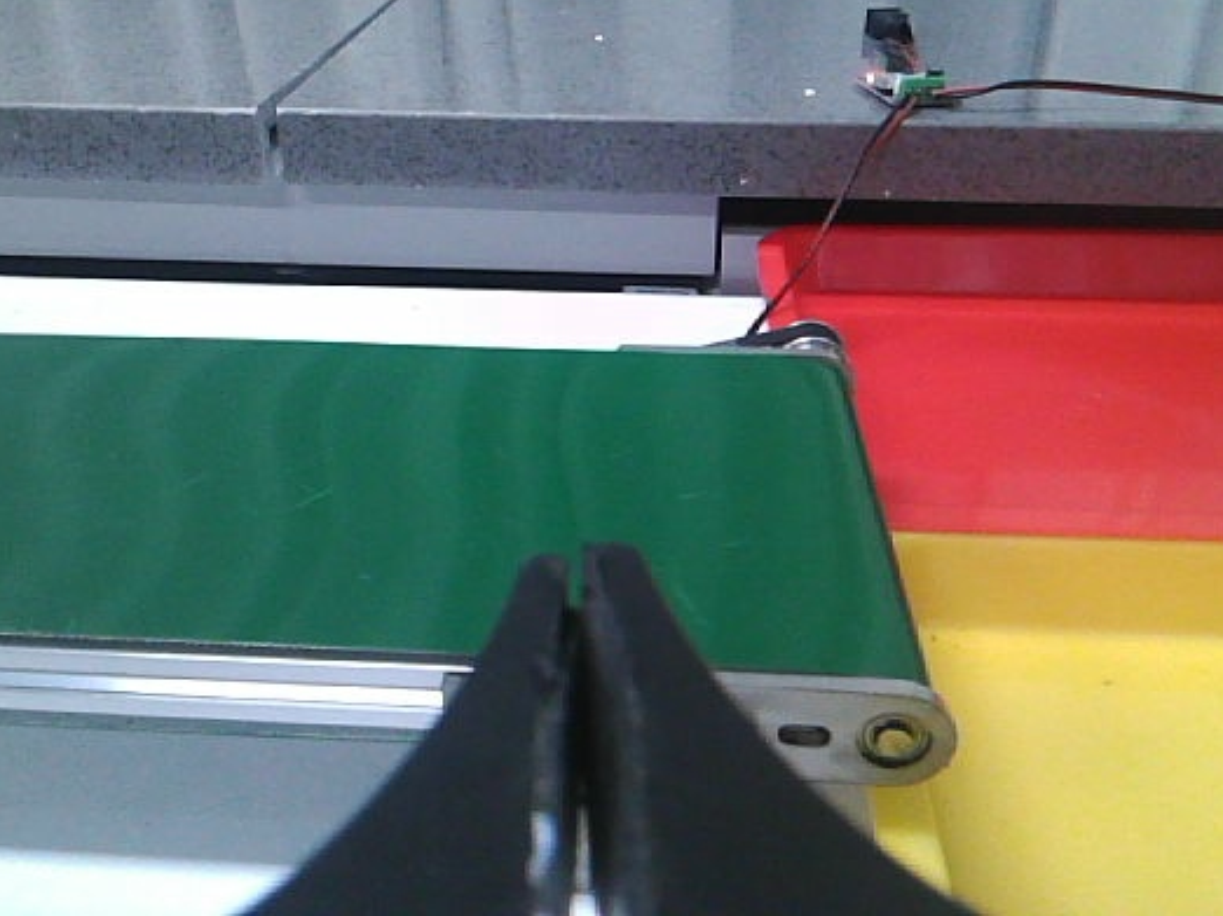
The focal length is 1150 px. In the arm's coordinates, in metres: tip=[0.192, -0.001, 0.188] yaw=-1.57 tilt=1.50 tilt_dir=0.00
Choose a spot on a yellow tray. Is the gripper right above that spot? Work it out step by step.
Yellow tray: at (1130, 682)
Where the gripper would land: below the picture
Gap right in the picture ≈ 0.159 m
Gap up in the picture ≈ 0.180 m
Picture right, in the arm's axes = (cos(yaw), sin(yaw)) = (cos(-1.57), sin(-1.57)) = (0.001, -1.000)
Picture up, in the arm's axes = (-sin(yaw), cos(yaw)) = (1.000, 0.001)
Move = gap right · picture right + gap up · picture up = 0.159 · (0.001, -1.000) + 0.180 · (1.000, 0.001) = (0.180, -0.159) m
Goal = tip + move = (0.192, -0.001) + (0.180, -0.159) = (0.372, -0.160) m
Distance to move = √(0.180² + (-0.159)²) = 0.240 m
Lined up (within 0.02 m)? 0.240 ≥ 0.02, so no
